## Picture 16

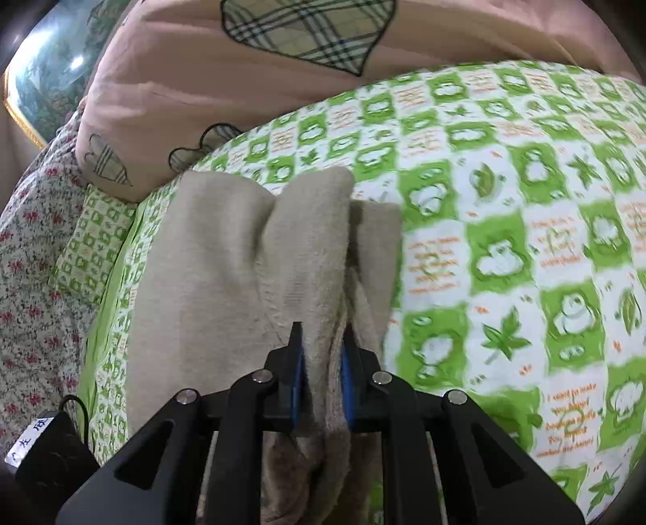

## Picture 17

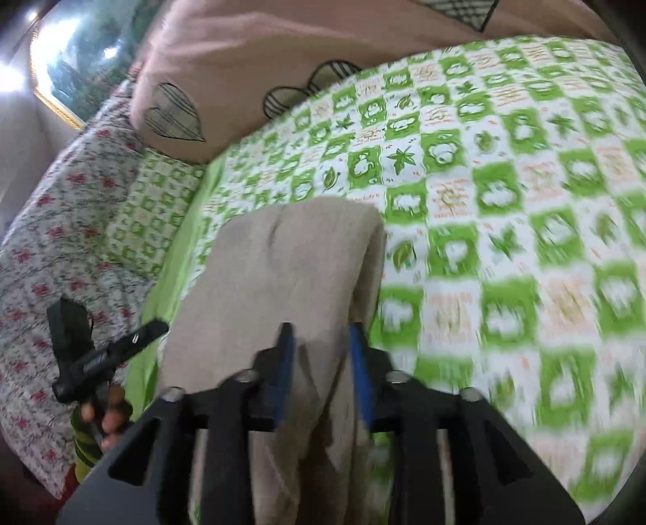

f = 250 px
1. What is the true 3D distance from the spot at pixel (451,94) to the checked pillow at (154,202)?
67.9 cm.
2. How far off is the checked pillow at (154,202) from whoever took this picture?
53.8 cm.
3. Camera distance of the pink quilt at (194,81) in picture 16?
24.7 cm.
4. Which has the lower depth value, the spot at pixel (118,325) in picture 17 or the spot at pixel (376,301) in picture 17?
The spot at pixel (376,301) in picture 17.
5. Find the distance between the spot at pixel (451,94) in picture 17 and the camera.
19.2 cm.
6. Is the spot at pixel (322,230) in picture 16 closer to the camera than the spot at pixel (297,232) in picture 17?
Yes.
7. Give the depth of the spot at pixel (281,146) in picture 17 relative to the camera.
35.4 cm.
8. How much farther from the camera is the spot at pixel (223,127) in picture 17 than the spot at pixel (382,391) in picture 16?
37.6 cm.
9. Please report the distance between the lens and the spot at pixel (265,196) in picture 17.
32.5 cm.
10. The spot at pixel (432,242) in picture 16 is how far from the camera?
13.7 cm.
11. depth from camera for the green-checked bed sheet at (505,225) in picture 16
11.1 cm.
